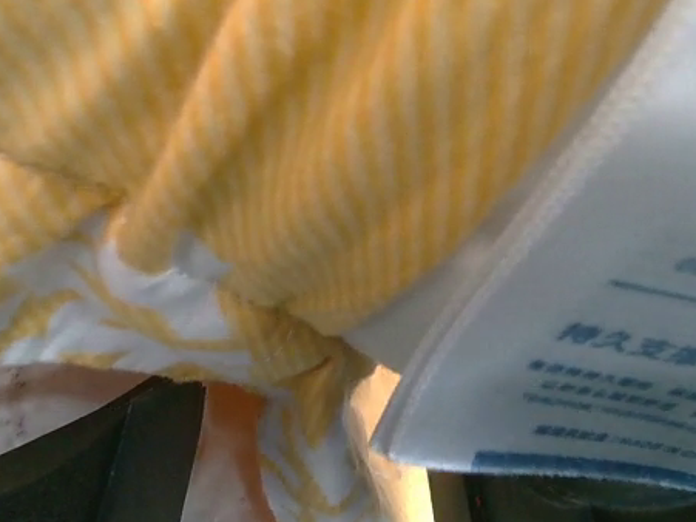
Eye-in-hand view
Prompt: Camera-to-point at (206, 189) range? Reply in plain English.
Response: The estimated depth of the point at (206, 189) from the camera is 70mm.

Prompt: What is the depth value of the point at (114, 195)? Reply in plain English.
Response: The range from the camera to the point at (114, 195) is 75mm.

Prompt: Who's closer to the camera, the point at (104, 111) or the point at (152, 345)? Reply in plain English.
Response: Out of the point at (104, 111) and the point at (152, 345), closest to the camera is the point at (104, 111).

Prompt: nearer the camera? the point at (247, 104) or the point at (306, 408)
Reply in plain English.
Response: Between the point at (306, 408) and the point at (247, 104), the nearer to the camera turns out to be the point at (247, 104).

